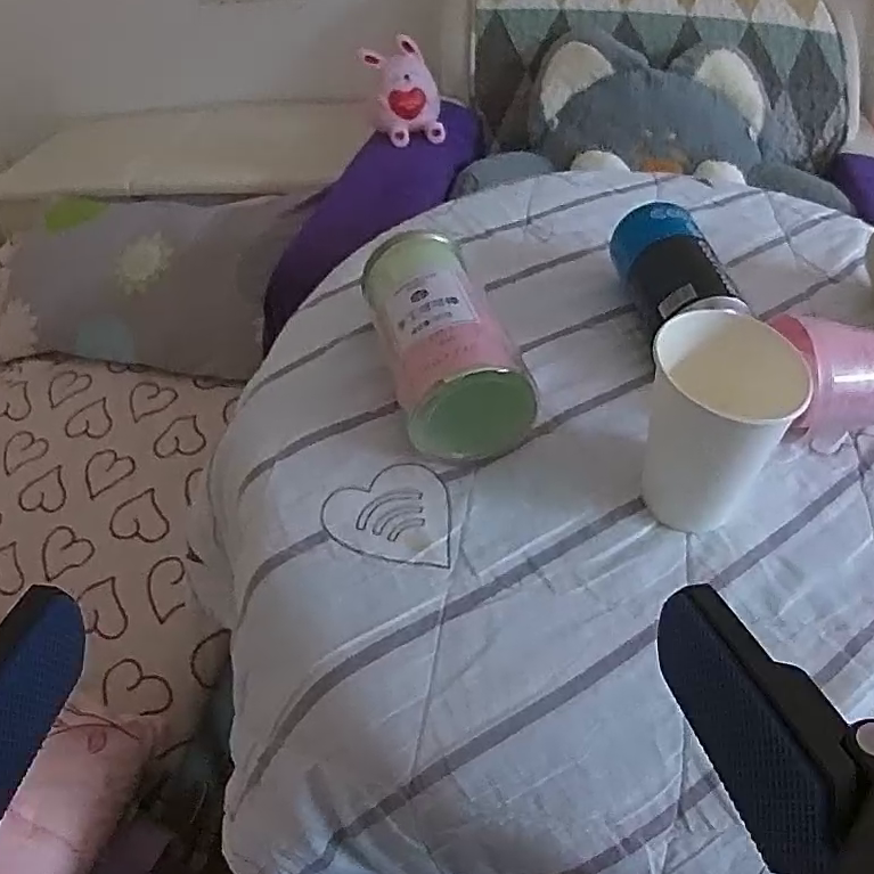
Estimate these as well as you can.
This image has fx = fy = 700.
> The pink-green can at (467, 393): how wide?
6 cm
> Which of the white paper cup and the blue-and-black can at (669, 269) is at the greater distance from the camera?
the blue-and-black can
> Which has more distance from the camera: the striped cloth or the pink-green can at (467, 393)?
the pink-green can
